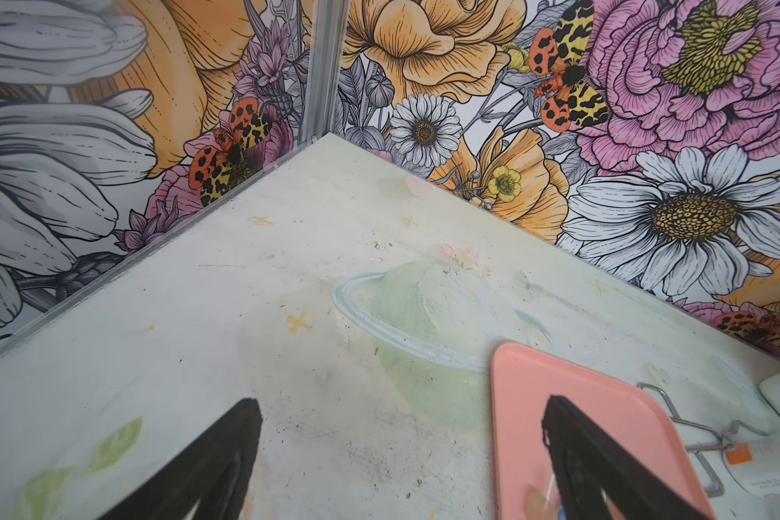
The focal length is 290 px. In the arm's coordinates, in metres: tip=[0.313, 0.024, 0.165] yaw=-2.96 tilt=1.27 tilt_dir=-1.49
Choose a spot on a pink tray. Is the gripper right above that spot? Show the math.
Pink tray: pixel (529, 375)
Spot straight below the gripper: (335, 495)
Offset right in the image ≈ 0.194 m
Offset up in the image ≈ 0.104 m
Image right, in the arm's axes = (cos(yaw), sin(yaw)) = (cos(-2.96), sin(-2.96)) = (-0.984, -0.181)
Image up, in the arm's axes = (-sin(yaw), cos(yaw)) = (0.181, -0.984)
Move = offset right × image right + offset up × image up = 0.194 × (-0.984, -0.181) + 0.104 × (0.181, -0.984) = (-0.172, -0.137) m
Goal = tip + move = (0.313, 0.024) + (-0.172, -0.137) = (0.141, -0.113) m
Length of the move = √((-0.172)² + (-0.137)²) = 0.220 m
Lined up (within 0.02 m)? 0.220 ≥ 0.02, so no
